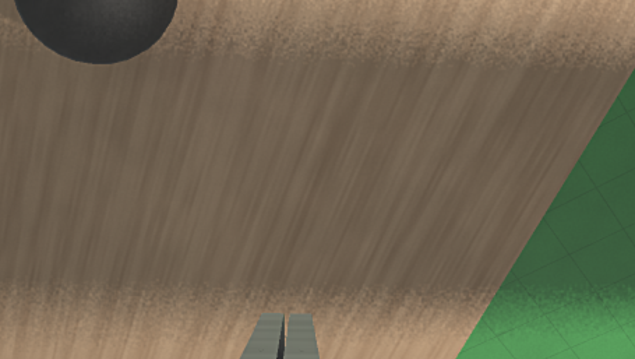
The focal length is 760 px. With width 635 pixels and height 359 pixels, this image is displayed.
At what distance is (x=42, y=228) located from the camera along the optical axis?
0.934ft

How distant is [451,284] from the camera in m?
0.284

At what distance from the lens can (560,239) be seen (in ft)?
0.884

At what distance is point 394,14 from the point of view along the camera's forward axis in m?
0.227

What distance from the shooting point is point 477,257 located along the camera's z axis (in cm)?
27.6

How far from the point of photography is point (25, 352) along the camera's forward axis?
0.322 meters

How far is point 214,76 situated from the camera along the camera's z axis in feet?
0.800

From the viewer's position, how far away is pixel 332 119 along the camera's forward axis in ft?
0.817
